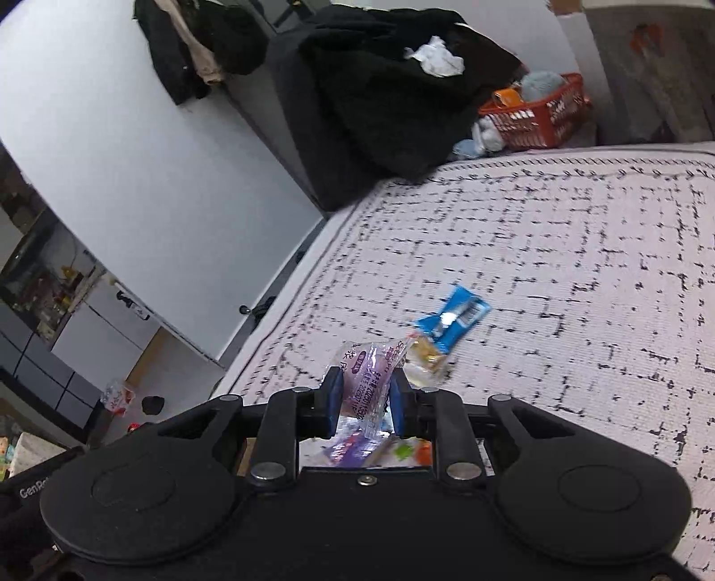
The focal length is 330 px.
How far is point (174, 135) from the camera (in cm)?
108.9
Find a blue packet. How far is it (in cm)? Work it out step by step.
Location: (463, 309)
Endpoints: (430, 339), (475, 294)
Size in the image = sqrt((475 - 430)^2 + (339 - 294)^2) = 64 px
Physical size: about 5.9 cm
Depth = focal length * physical size / size in the image = 330 * 5.9 / 64 = 30.4 cm
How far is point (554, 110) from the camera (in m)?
0.36
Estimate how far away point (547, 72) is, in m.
0.41
